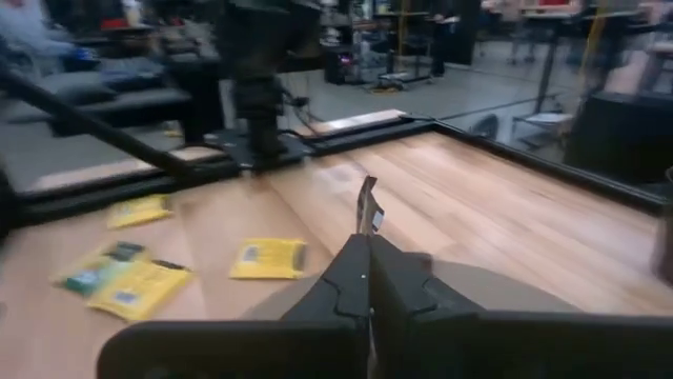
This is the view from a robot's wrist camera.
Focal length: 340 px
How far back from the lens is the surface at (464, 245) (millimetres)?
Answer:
Around 389 millimetres
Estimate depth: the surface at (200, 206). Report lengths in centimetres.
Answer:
Around 48.0 centimetres
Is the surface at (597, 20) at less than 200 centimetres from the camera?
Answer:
No
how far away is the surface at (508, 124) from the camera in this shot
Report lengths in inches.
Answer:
Around 129.0 inches
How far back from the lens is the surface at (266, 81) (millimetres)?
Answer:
Around 512 millimetres
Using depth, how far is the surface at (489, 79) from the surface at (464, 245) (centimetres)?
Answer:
Around 532.3 centimetres
